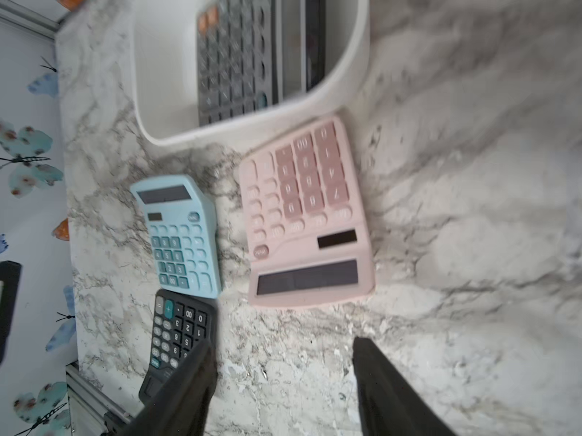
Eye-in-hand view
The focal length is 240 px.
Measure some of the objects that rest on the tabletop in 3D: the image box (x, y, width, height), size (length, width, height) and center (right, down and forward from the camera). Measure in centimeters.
pink calculator: [239, 116, 136, 192], [13.9, 11.5, 4.2], [0.5, -0.3, 22.3] cm

